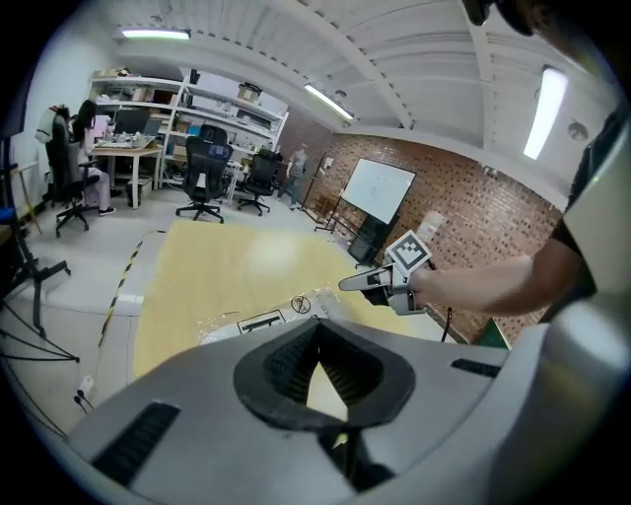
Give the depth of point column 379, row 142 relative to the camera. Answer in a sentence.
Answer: Relative to the camera, point column 379, row 142 sits at a depth of 106.2 in.
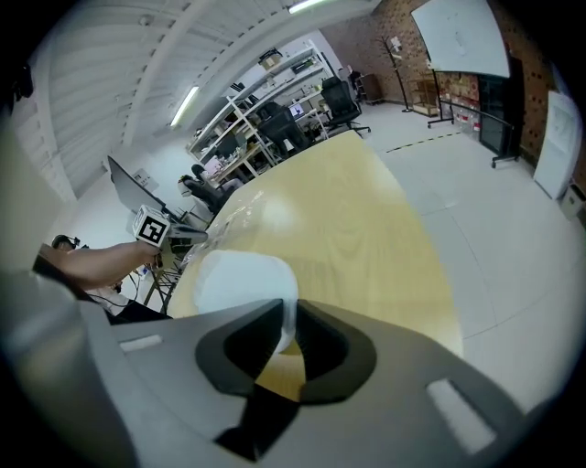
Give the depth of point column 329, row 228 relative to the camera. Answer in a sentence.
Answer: Relative to the camera, point column 329, row 228 sits at a depth of 7.1 in.
